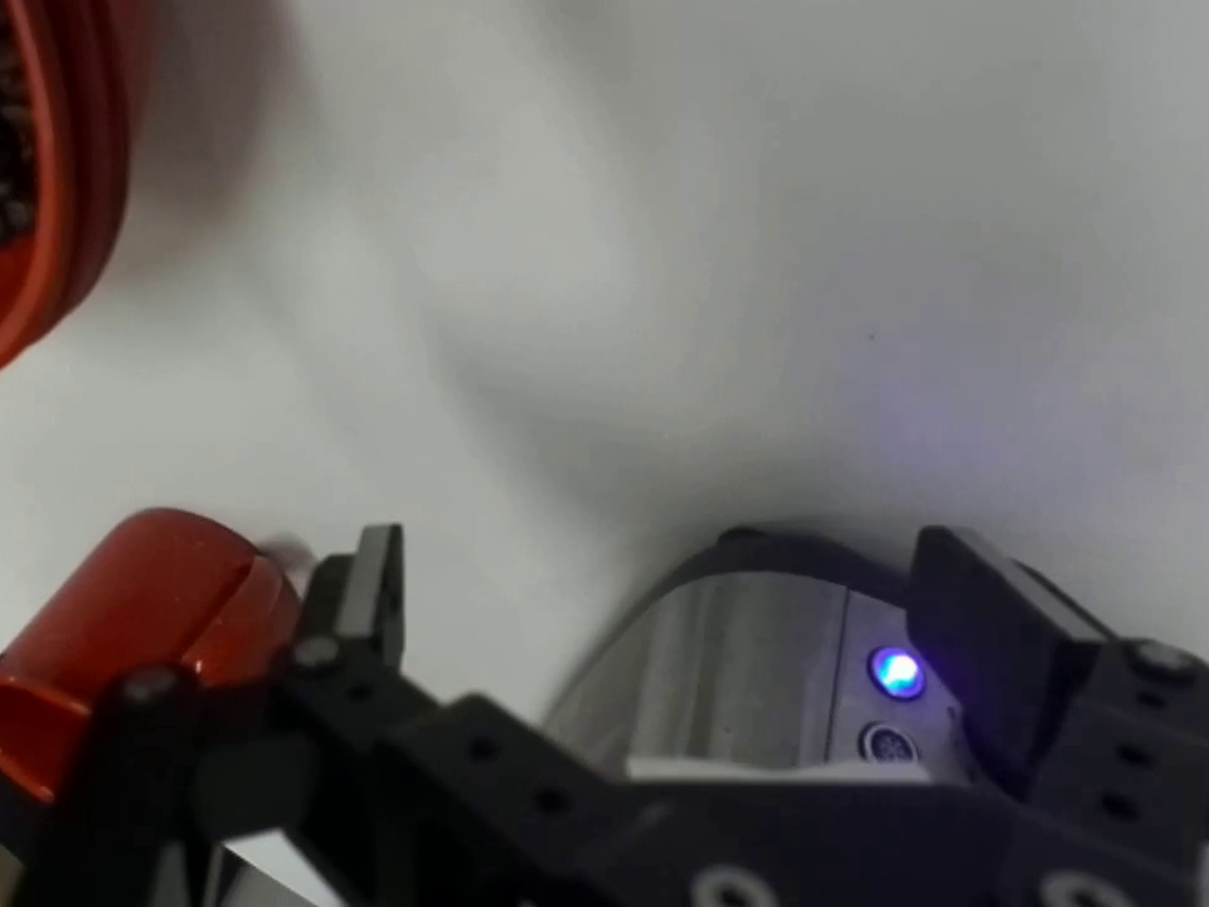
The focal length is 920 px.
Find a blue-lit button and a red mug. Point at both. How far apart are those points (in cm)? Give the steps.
Blue-lit button: at (894, 665), depth: about 19.2 cm
Red mug: at (178, 596), depth: about 29.8 cm
Gap across the image: about 18.3 cm
Depth gap = 29.8 - 19.2 = 10.6 cm
Straight-line distance = sqrt(gap across the image^2 + depth gap^2) = sqrt(18.3^2 + 10.6^2) = 21.1 cm
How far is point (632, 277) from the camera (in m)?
0.206
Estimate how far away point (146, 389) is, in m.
0.291
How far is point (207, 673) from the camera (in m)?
0.282
